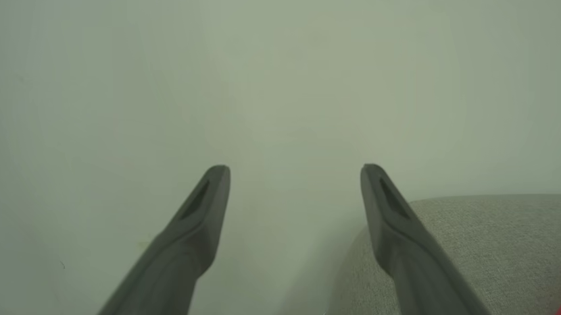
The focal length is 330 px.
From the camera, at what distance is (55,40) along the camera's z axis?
0.34 metres

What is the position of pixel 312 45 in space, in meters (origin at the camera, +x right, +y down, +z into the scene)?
(0.032, -0.110, 0.326)

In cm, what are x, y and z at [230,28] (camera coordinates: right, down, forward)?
(-4.7, -12.5, 32.6)

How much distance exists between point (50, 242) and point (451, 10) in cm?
54.7

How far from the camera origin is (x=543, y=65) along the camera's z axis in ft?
1.02

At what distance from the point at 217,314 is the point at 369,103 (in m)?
0.37

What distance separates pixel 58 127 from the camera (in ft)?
1.25

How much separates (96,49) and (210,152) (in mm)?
150

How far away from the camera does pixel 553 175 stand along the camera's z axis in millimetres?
357

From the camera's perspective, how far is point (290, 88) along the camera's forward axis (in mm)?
344

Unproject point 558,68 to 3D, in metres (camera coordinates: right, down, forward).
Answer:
(0.284, -0.092, 0.312)

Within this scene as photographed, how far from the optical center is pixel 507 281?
0.649 ft

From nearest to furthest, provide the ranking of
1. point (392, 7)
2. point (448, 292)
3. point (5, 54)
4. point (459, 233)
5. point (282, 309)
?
1. point (448, 292)
2. point (459, 233)
3. point (392, 7)
4. point (5, 54)
5. point (282, 309)

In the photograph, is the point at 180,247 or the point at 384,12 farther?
the point at 384,12

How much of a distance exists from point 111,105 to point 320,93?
0.729ft

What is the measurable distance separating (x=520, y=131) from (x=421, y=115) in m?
0.11

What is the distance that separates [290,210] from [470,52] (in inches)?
10.22

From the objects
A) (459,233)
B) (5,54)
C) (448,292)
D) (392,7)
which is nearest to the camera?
(448,292)

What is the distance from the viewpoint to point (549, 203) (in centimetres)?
28.5

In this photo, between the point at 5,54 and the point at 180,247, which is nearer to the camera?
the point at 180,247

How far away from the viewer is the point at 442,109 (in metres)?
0.34

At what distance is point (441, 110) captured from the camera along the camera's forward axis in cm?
33.9

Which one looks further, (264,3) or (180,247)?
(264,3)
